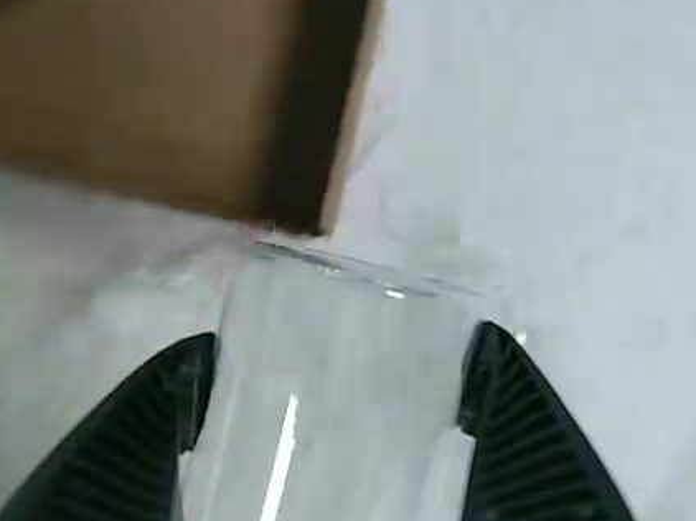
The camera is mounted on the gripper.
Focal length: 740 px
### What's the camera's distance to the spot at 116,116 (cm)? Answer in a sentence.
The camera sees the spot at 116,116 at a depth of 26.5 centimeters.

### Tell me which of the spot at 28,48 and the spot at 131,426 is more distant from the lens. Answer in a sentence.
Given the spot at 28,48 and the spot at 131,426, the farther one from the lens is the spot at 28,48.

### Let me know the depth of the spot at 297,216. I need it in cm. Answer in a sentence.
The image puts the spot at 297,216 at a depth of 26.9 centimeters.

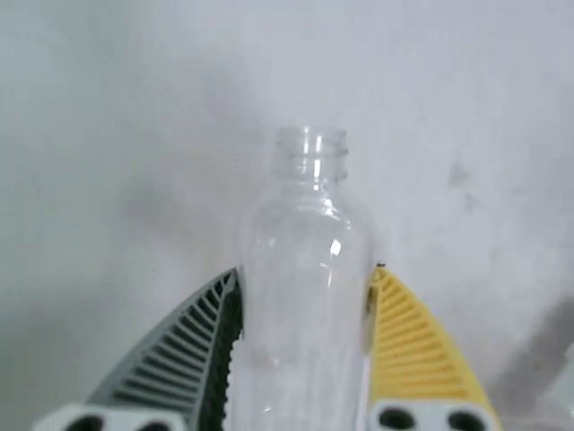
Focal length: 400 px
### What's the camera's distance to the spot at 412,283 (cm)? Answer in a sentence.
The camera sees the spot at 412,283 at a depth of 19.2 centimeters.

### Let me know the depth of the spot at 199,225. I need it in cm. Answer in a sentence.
The image puts the spot at 199,225 at a depth of 19.0 centimeters.

